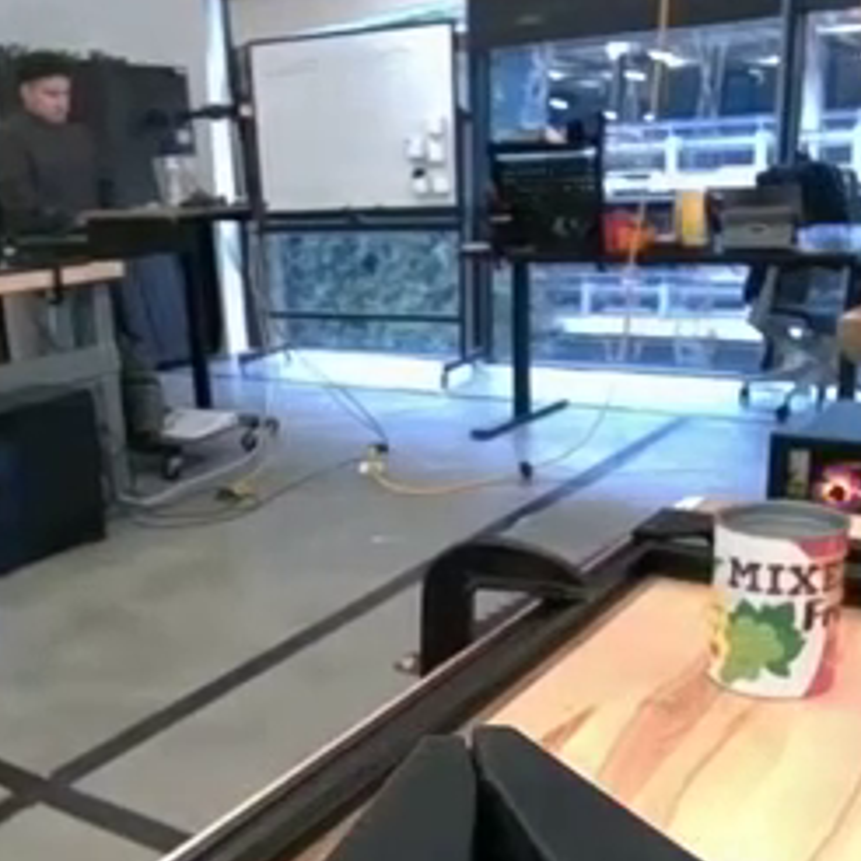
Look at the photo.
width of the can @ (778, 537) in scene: 2 inches
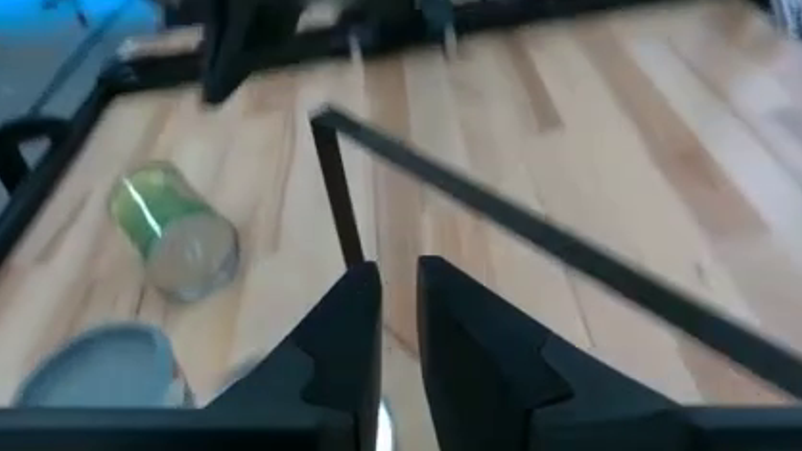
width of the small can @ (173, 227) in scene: 2 inches
